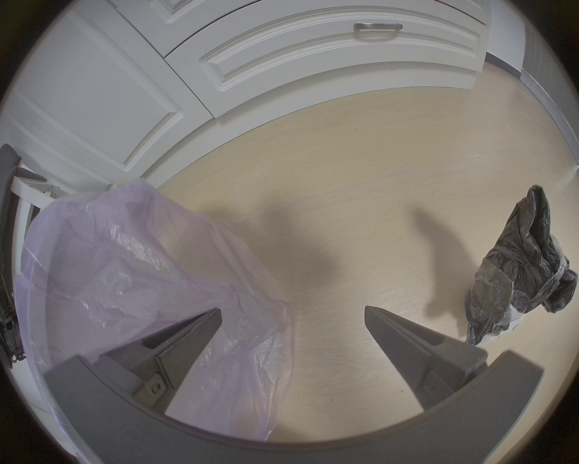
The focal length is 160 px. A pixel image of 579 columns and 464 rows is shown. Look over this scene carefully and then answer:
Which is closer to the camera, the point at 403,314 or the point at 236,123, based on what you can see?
the point at 403,314

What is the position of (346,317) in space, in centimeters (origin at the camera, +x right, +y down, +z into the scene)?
(7.5, 11.2, 18.4)

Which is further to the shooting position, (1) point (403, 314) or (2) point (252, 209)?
(2) point (252, 209)

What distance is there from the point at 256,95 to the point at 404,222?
37.5cm

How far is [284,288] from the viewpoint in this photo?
22.4 cm

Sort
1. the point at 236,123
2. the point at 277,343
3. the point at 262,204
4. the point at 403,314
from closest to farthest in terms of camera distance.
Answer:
1. the point at 403,314
2. the point at 277,343
3. the point at 262,204
4. the point at 236,123

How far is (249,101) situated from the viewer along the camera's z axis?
0.937 feet

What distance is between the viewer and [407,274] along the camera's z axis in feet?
0.57

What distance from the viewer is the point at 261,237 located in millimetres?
260

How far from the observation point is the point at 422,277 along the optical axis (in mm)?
164

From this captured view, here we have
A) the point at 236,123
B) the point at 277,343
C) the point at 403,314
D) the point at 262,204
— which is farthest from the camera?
the point at 236,123

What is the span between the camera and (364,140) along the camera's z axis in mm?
251

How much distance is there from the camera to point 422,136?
0.21 m

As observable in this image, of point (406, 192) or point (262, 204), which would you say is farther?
point (262, 204)

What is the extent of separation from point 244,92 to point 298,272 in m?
0.37

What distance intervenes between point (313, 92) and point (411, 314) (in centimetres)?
46.1

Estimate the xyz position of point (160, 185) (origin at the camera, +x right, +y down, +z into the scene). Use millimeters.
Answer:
(-472, -172, 458)

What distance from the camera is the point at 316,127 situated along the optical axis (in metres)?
0.29

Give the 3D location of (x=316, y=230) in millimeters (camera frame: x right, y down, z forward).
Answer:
(41, -3, 233)

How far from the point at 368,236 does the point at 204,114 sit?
0.42m

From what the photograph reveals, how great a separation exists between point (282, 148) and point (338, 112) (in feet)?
0.52

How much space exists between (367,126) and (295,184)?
0.634 ft

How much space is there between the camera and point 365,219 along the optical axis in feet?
0.70
